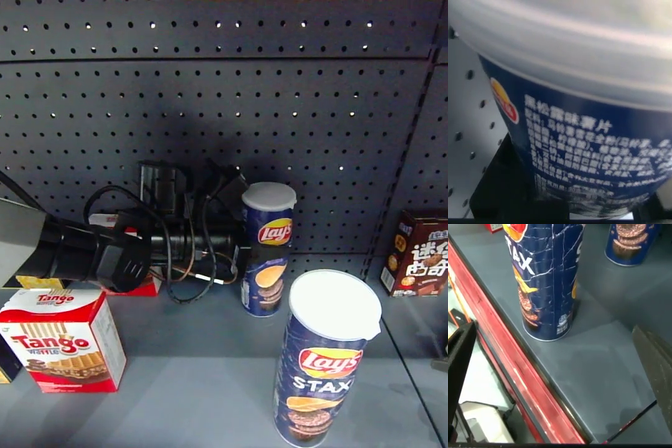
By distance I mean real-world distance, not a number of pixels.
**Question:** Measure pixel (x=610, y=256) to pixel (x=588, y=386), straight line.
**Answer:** 9 inches

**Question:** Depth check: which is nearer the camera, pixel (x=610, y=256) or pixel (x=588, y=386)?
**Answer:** pixel (x=588, y=386)

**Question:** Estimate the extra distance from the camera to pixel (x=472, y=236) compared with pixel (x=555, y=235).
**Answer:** 10 inches

